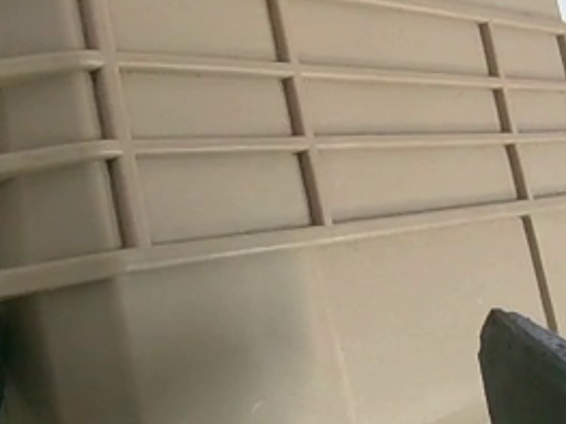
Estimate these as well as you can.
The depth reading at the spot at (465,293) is 0.21 m.
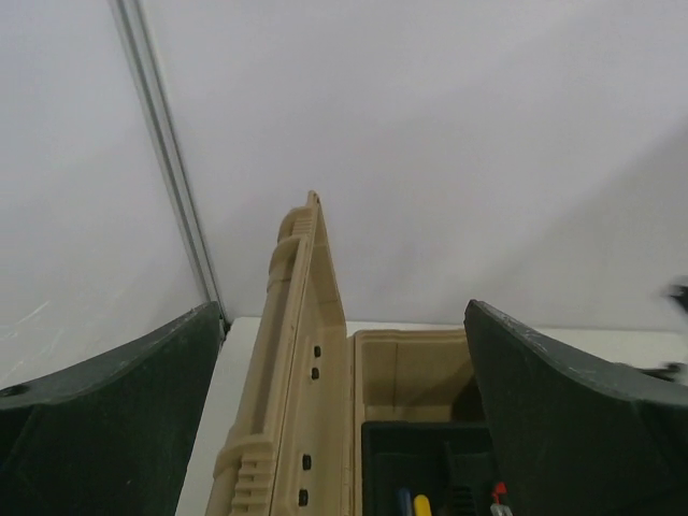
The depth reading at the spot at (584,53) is 0.57 m.
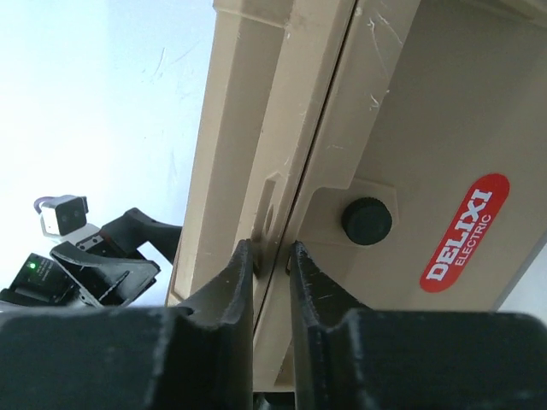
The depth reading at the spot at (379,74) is 0.11 m.
